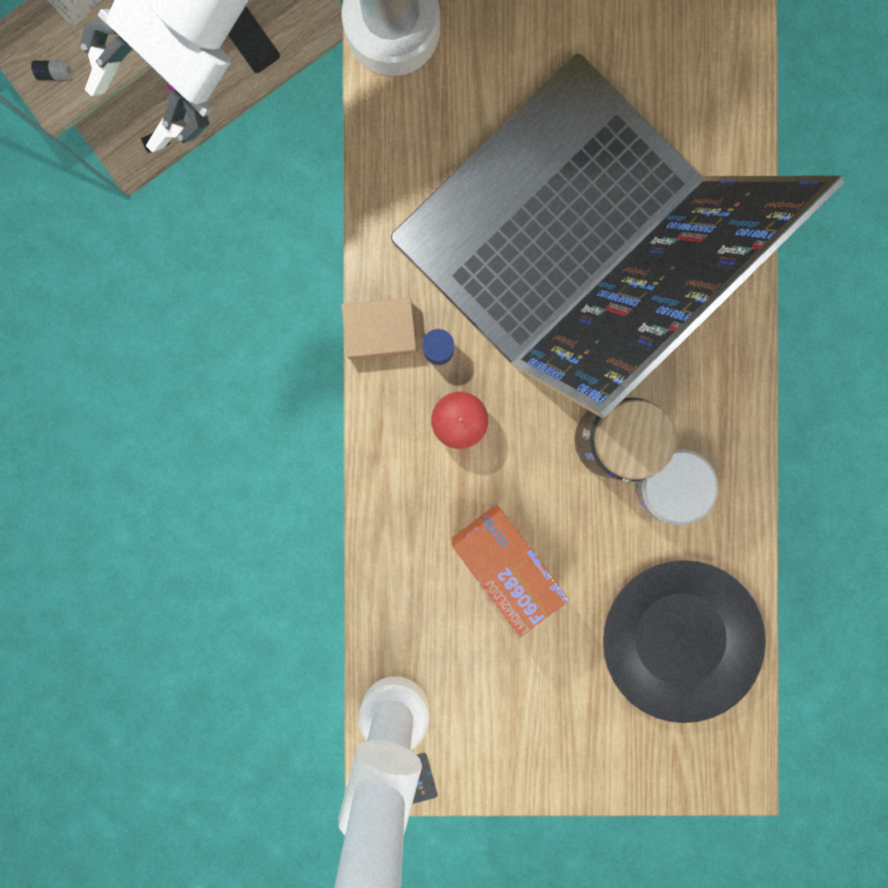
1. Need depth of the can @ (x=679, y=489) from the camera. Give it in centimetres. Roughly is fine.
Around 75 centimetres.
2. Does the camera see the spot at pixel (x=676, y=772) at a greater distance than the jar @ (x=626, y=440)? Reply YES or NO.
YES.
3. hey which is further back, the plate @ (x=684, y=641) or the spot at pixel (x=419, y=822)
The spot at pixel (x=419, y=822).
